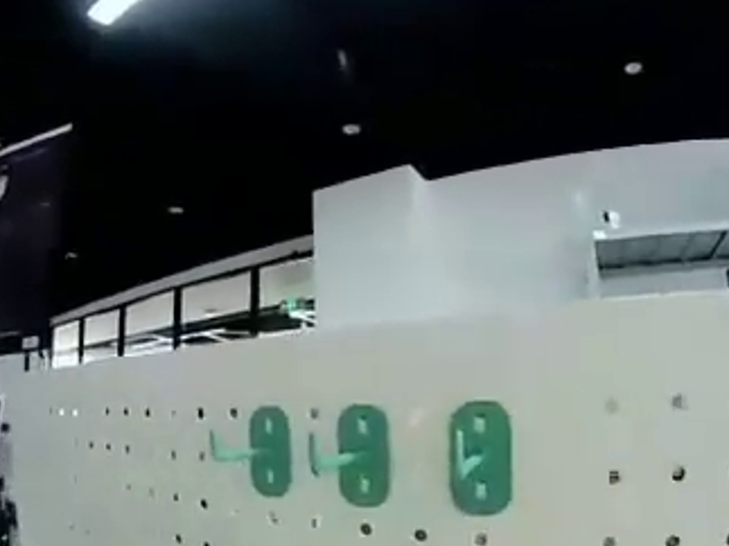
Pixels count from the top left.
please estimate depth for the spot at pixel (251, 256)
Maybe 3.92 meters.
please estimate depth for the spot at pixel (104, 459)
Maybe 0.28 meters.
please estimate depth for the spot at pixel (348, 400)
Maybe 0.20 meters.
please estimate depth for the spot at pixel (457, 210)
Maybe 2.94 meters.
